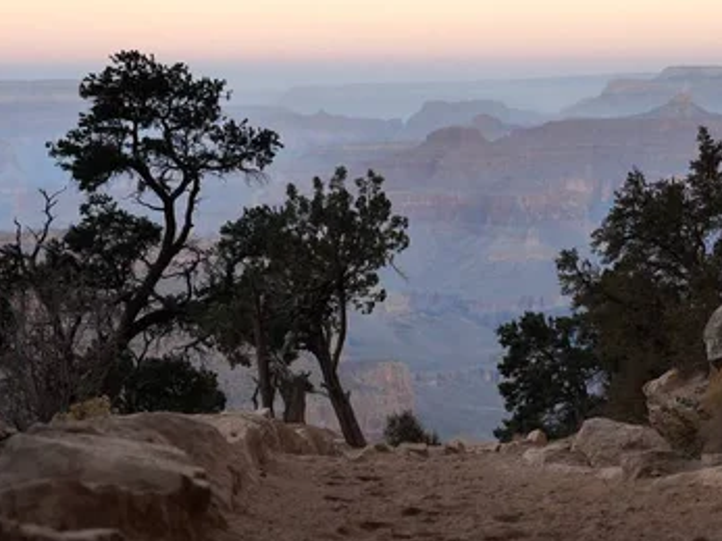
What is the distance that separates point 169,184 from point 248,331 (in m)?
3.78

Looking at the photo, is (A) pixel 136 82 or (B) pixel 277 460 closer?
(B) pixel 277 460

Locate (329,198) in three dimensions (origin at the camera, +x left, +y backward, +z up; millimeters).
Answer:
(773, -29710, 1781)

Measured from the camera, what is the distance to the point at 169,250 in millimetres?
26022

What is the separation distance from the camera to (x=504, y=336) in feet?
133

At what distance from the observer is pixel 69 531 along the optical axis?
5391 mm

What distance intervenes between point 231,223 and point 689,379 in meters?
11.8

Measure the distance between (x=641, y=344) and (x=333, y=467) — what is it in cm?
2008

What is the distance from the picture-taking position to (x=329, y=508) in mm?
9515

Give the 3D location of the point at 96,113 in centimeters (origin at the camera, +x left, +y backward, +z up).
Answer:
(575, -2617, 342)

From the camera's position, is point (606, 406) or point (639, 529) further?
point (606, 406)

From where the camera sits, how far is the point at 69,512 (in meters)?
5.74

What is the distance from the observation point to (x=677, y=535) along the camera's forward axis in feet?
26.3

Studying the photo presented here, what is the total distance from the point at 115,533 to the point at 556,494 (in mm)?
6110

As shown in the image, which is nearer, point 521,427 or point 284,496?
point 284,496

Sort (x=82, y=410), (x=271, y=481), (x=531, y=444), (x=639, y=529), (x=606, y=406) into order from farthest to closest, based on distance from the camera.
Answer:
(x=606, y=406)
(x=531, y=444)
(x=82, y=410)
(x=271, y=481)
(x=639, y=529)

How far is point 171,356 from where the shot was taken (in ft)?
91.0

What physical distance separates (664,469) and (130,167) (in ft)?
58.4

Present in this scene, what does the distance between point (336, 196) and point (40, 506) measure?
24162 millimetres

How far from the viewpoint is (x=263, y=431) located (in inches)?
511

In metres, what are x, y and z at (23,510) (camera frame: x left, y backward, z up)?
(1.59, -5.70, -1.13)

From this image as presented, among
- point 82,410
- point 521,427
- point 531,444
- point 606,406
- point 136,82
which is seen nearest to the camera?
point 82,410

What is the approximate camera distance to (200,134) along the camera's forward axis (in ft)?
88.1
